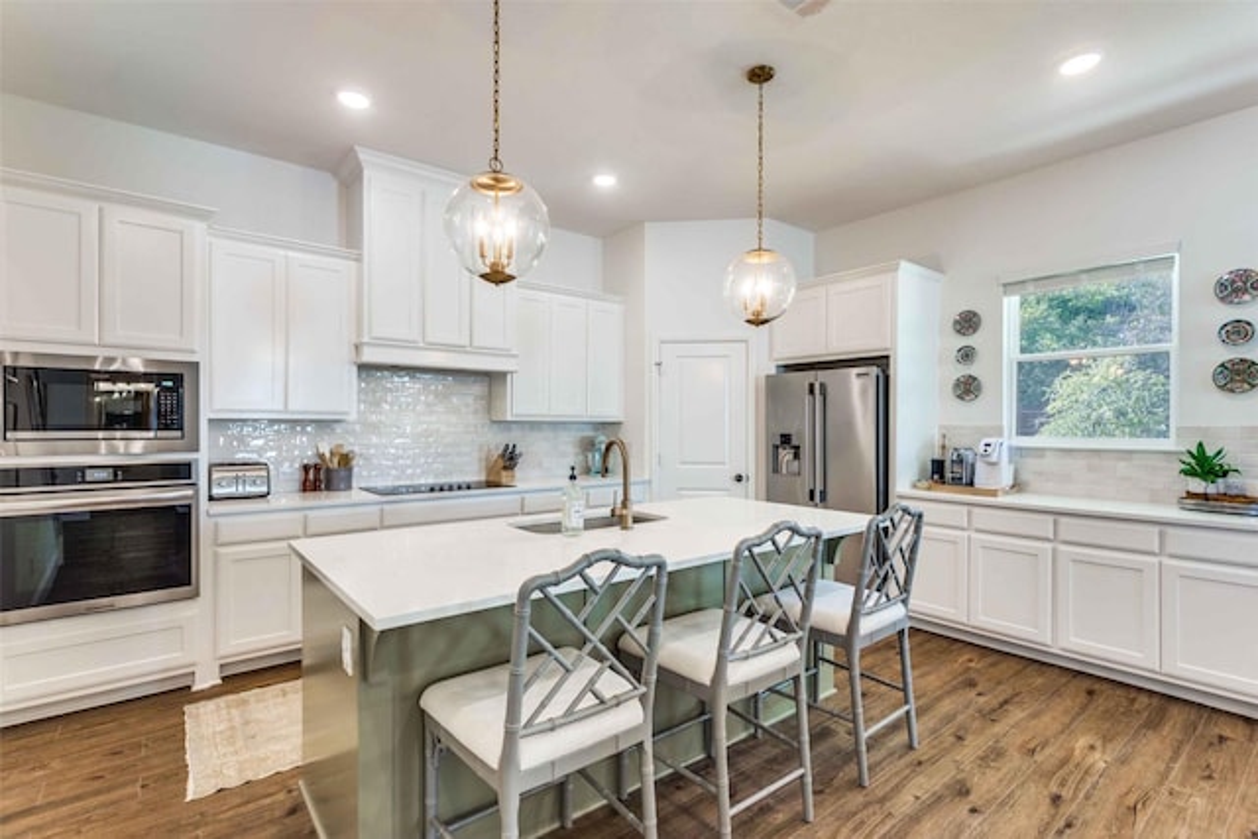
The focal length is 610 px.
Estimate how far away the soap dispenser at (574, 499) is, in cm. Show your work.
Endpoints: (574, 466), (571, 533)
Actual size ≈ 25.7 cm
Size in the image = √((574 − 571)² + (533 − 466)²) = 67 px
Distance from the camera = focal length × actual size ÷ size in the image = 610 × 25.7 ÷ 67 = 234.0 cm
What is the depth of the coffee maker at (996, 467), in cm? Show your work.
Endpoints: (994, 437), (994, 490)
Actual size ≈ 34.0 cm
Size in the image = 490 − 437 = 53 px
Distance from the camera = focal length × actual size ÷ size in the image = 610 × 34.0 ÷ 53 = 391.3 cm
